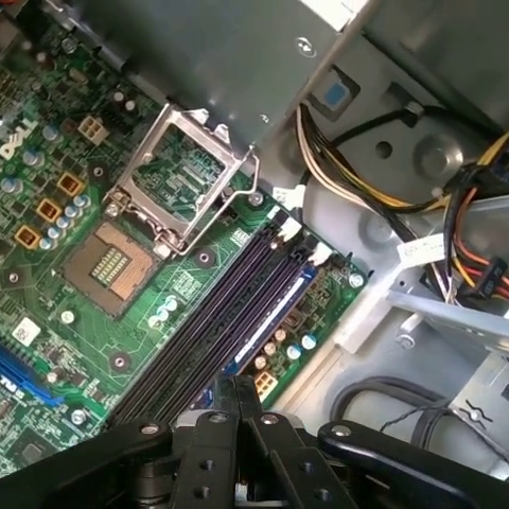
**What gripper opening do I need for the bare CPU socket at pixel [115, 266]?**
That'd be about 1.6 inches.

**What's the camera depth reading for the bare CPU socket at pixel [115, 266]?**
Around 9.1 inches.

